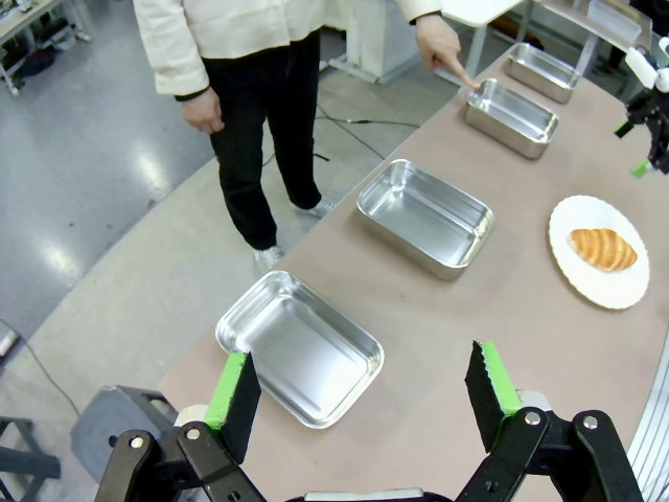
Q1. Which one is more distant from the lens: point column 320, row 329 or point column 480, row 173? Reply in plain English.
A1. Between point column 320, row 329 and point column 480, row 173, the greater distance from the camera belongs to point column 480, row 173.

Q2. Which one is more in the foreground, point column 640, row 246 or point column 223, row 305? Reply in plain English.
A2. In the comparison between point column 640, row 246 and point column 223, row 305, the closer to the camera is point column 640, row 246.

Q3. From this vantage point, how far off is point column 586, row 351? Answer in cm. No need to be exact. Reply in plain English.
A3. Relative to the camera, point column 586, row 351 sits at a depth of 47 cm.

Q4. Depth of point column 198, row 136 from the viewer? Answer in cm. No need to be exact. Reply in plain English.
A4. From the viewpoint of this photo, point column 198, row 136 is 200 cm away.

